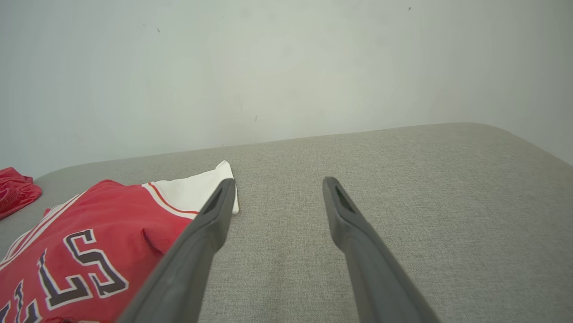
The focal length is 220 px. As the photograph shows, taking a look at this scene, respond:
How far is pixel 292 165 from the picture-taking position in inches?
13.48

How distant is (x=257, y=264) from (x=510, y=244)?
0.756ft

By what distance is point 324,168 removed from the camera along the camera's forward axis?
0.322 metres

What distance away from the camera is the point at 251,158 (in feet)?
1.262

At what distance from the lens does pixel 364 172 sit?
0.301 meters

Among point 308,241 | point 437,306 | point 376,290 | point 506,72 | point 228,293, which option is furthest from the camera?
point 506,72

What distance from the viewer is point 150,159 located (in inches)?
17.74

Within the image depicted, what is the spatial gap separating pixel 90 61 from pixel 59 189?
1.273 ft

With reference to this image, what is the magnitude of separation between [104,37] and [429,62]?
80.6cm

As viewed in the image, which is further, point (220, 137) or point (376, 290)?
point (220, 137)

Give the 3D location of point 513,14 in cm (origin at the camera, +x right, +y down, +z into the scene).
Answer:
(49.5, -35.9, 44.1)

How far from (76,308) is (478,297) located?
304mm

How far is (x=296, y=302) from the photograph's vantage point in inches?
6.93

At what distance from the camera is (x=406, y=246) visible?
20.1 centimetres

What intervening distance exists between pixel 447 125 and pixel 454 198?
27.7 centimetres

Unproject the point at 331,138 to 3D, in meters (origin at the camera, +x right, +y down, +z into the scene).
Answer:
(0.086, -0.079, 0.428)

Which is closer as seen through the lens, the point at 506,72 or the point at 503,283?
the point at 503,283

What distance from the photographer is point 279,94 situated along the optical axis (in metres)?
0.576

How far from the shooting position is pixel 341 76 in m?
0.541

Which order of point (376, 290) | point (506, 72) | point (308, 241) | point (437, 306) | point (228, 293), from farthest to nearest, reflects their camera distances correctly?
point (506, 72) > point (308, 241) > point (228, 293) > point (437, 306) > point (376, 290)

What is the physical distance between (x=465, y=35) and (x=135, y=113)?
2.856ft

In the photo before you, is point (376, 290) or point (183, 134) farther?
point (183, 134)

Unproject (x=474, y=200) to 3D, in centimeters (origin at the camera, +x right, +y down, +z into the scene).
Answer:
(20.6, 2.4, 23.5)
